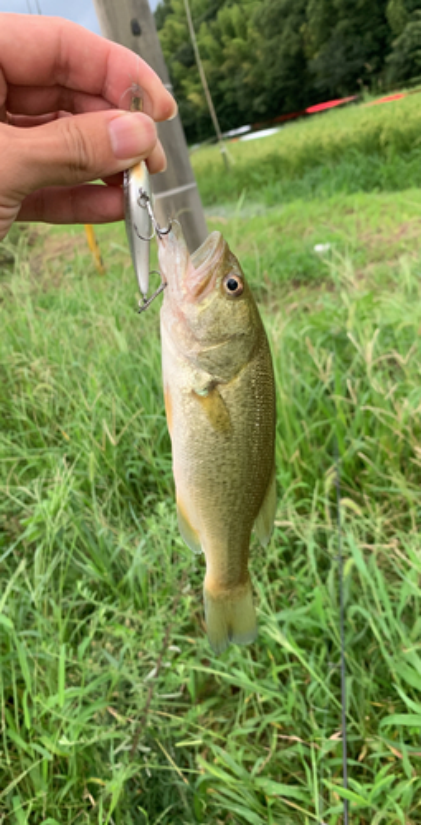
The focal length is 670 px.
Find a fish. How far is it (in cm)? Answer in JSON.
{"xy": [218, 421], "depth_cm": 25.8}
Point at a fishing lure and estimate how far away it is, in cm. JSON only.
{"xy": [141, 216], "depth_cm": 24.8}
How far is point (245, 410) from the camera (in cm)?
25.6
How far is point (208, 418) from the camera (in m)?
0.258
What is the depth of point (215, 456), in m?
0.261
